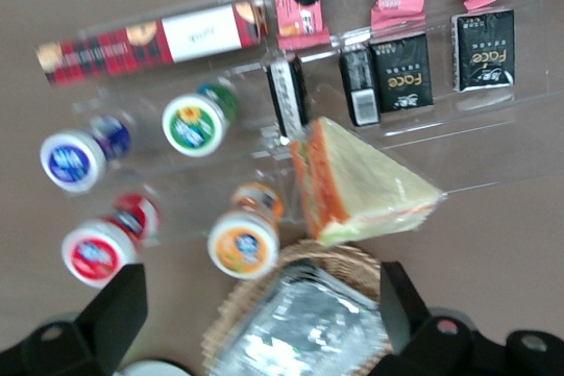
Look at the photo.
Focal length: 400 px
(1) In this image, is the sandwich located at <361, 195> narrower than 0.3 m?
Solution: yes
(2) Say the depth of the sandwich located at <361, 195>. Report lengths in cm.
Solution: 30.6 cm
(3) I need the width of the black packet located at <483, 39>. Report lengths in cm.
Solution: 5.5 cm
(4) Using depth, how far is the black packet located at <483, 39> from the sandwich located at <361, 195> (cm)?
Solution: 19.9 cm
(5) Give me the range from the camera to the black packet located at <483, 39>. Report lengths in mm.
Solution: 377 mm
